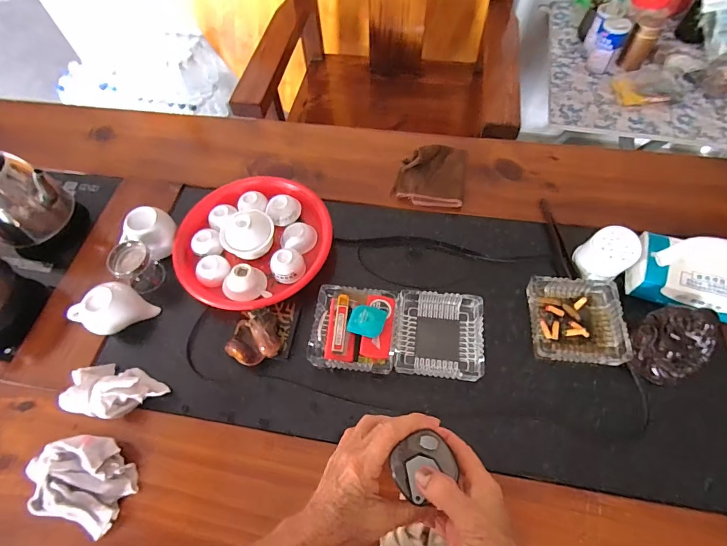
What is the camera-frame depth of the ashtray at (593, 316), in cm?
56.8
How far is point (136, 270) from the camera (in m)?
0.601
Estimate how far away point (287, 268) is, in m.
0.616
